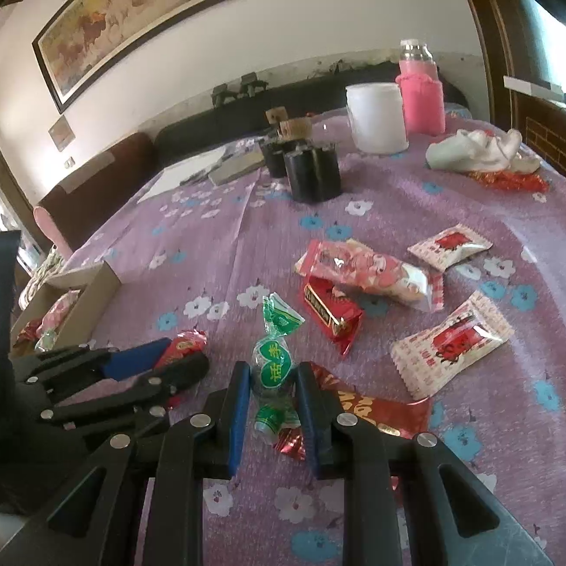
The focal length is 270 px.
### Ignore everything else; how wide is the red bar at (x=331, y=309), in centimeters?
Maybe 2.3 cm.

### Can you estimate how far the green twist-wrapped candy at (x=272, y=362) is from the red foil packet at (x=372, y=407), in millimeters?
approx 50 mm

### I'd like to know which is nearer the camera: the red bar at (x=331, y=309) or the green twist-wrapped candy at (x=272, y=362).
Pretty sure it's the green twist-wrapped candy.

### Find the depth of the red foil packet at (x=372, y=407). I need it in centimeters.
The red foil packet at (x=372, y=407) sits about 10.6 cm away.

